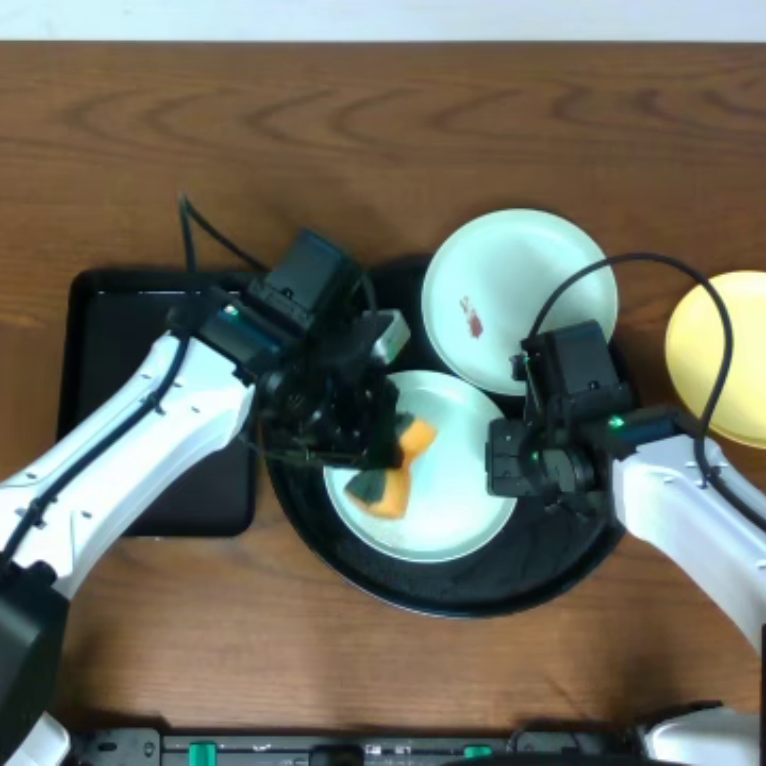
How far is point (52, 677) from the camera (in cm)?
48.2
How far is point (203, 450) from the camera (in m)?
0.56
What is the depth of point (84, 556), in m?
0.47
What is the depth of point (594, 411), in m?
0.70
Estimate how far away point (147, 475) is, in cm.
50.5
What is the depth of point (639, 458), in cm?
60.5
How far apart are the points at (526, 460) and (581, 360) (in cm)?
12.7
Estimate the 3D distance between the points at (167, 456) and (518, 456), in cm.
39.8
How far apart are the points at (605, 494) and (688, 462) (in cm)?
6.5
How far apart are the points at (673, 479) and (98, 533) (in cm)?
34.0
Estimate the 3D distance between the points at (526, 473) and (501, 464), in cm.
2.2
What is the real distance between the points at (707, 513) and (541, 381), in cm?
20.4
